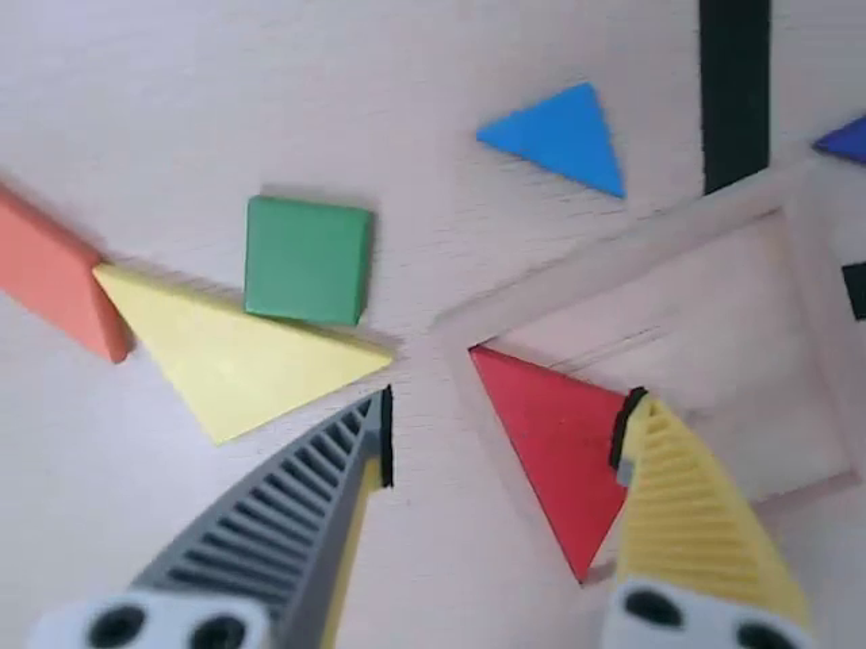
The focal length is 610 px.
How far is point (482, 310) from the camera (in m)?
0.190
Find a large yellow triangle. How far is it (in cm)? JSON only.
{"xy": [241, 368], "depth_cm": 19.8}
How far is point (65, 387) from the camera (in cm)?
20.4
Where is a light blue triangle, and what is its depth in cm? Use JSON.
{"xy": [560, 134], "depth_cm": 16.6}
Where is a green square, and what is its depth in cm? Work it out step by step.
Pixel: (307, 249)
Endpoints: (247, 254), (366, 267)
Size in the image = √((366 − 247)² + (267 − 254)²) = 120 px
True size ≈ 3.5 cm
Distance = focal length × true size / size in the image = 610 × 3.5 / 120 = 17.8 cm
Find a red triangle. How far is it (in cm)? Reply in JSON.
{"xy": [558, 418], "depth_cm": 19.9}
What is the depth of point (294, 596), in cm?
7.5
